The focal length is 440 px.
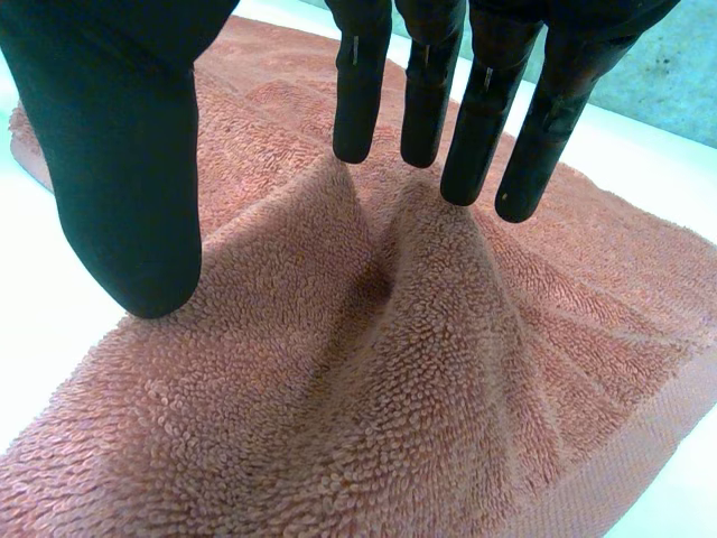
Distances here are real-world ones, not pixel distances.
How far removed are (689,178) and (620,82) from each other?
19.3cm

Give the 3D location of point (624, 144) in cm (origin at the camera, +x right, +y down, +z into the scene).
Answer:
(33.4, -15.0, 54.1)

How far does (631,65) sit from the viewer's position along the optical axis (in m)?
0.596

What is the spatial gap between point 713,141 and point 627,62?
15.3cm

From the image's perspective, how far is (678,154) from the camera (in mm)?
546

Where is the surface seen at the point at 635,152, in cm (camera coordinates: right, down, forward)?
(33.9, -13.5, 52.7)

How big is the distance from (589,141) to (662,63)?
0.575 feet

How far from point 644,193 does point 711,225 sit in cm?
6.7

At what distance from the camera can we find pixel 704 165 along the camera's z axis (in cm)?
53.1

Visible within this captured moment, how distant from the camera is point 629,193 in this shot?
45.3 centimetres

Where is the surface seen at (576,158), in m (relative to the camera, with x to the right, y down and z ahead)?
(0.247, -0.119, 0.489)

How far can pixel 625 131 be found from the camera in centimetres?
57.4

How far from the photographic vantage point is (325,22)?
743 millimetres

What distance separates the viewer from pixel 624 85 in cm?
61.0

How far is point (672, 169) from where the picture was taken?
1.667 feet

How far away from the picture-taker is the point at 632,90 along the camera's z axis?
606mm
